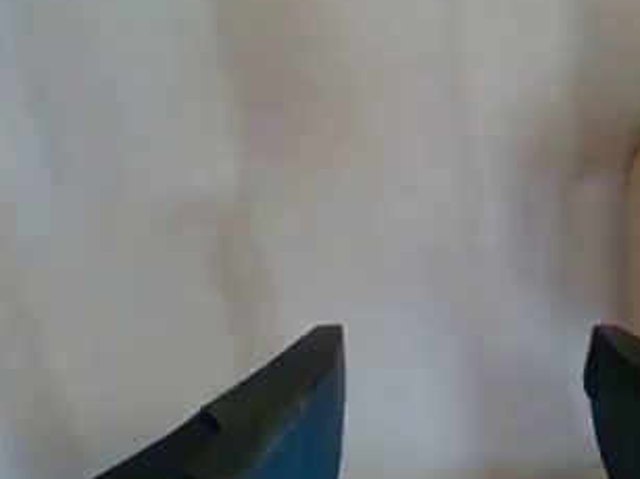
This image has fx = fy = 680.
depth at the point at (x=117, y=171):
10.9 inches
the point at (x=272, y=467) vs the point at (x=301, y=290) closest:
the point at (x=272, y=467)
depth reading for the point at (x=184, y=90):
10.6 inches
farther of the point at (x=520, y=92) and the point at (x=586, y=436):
the point at (x=586, y=436)
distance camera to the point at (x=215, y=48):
10.4 inches
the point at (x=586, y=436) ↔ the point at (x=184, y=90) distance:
9.9 inches
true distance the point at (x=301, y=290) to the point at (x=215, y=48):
4.1 inches
